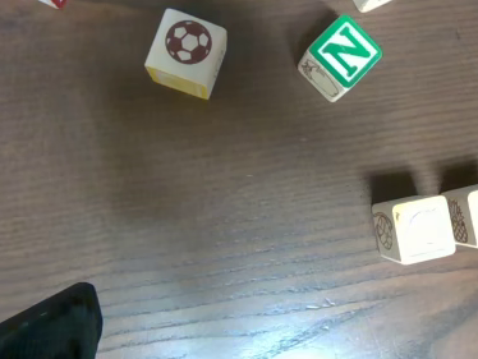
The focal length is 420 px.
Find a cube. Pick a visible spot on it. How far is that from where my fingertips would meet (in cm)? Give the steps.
Where the fingertips would meet: pixel (292, 308), depth ≈ 9.5 cm
Cube: pixel (187, 53), depth ≈ 19.3 cm
Ahead = object depth − fingertip depth = 19.3 − 9.5 = 9.8 cm
Right of the fingertips ≈ -5.0 cm
Down from the fingertips ≈ -8.4 cm
Total distance = √(ahead² + right² + down²) = √(9.8² + (-5.0)² + (-8.4)²) = 13.8 cm
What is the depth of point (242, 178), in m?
0.223
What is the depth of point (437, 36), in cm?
25.1
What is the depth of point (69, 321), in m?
0.087
